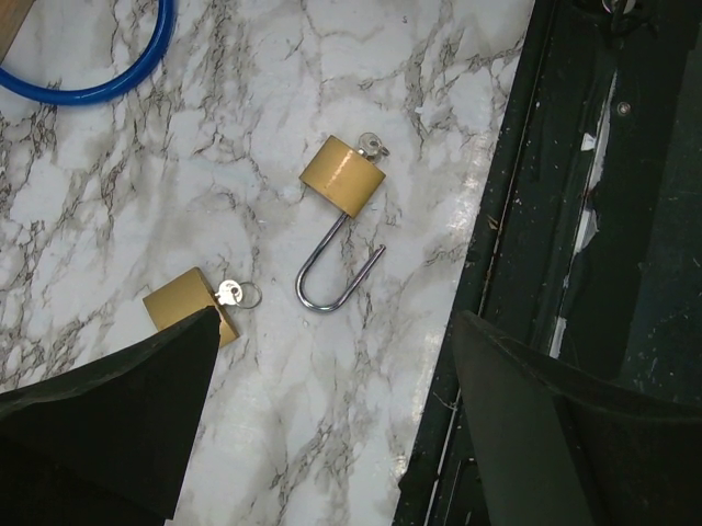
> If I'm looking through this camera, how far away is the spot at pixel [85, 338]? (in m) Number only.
0.352
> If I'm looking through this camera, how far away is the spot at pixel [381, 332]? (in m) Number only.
0.359
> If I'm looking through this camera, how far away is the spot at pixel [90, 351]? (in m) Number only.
0.352
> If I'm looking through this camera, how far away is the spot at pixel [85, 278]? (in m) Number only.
0.355
